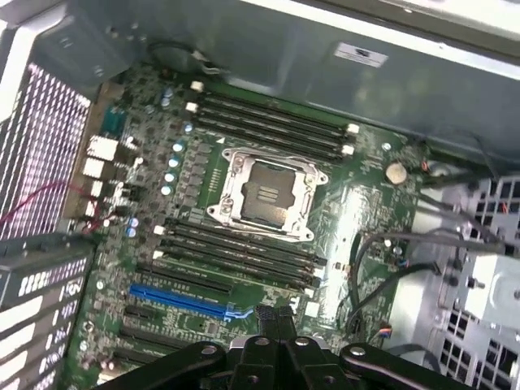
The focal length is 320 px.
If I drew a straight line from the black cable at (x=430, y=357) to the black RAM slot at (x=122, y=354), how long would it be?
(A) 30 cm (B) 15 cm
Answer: A
